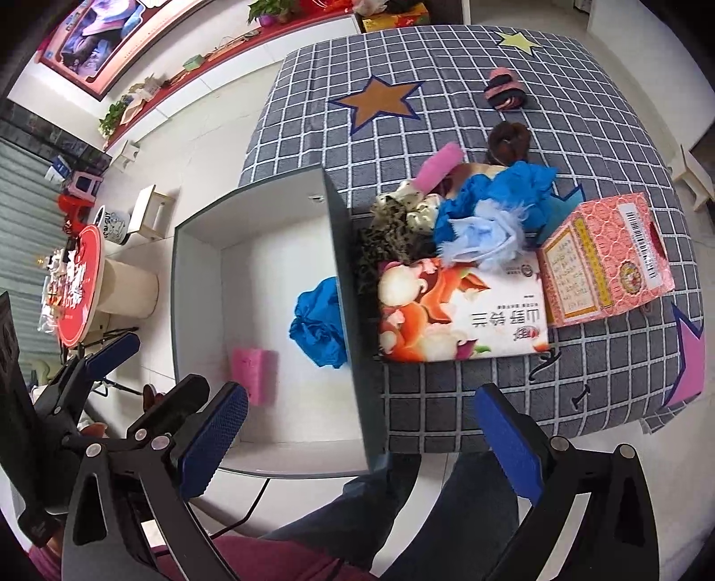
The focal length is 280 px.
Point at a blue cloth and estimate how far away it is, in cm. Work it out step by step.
Pixel: (316, 327)
Endpoints: (310, 291), (321, 366)
Size in pixels = √((321 - 310)² + (366 - 291)²) = 76 px
True size ≈ 7.8 cm
Depth = focal length × true size / size in pixels = 280 × 7.8 / 76 = 28.7 cm
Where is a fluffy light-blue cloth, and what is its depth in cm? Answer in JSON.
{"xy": [490, 237], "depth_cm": 18.6}
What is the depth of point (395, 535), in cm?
74.7
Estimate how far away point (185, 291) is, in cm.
28.0
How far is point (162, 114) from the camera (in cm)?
138.7
